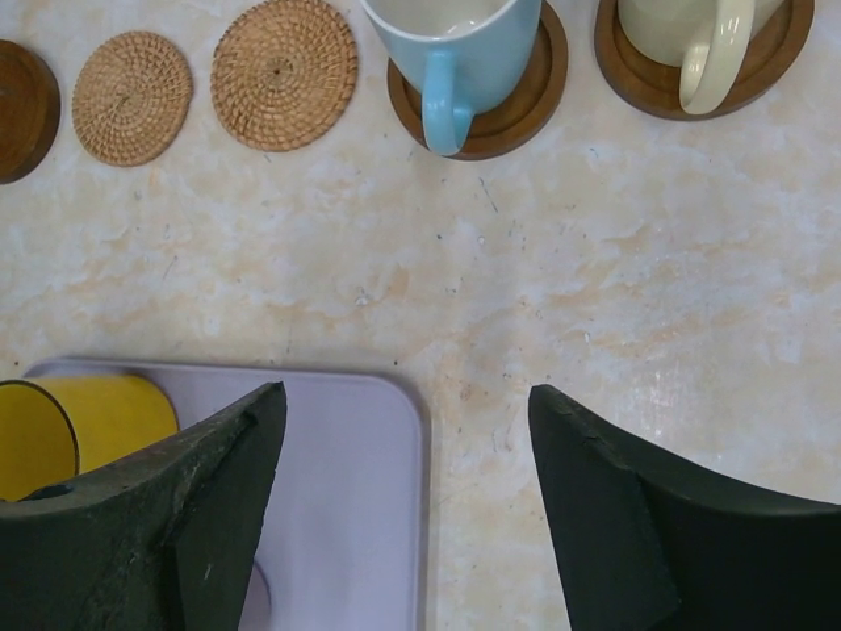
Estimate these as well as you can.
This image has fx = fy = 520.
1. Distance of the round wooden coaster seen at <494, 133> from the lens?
About 304mm
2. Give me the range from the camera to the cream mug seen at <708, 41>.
About 252mm
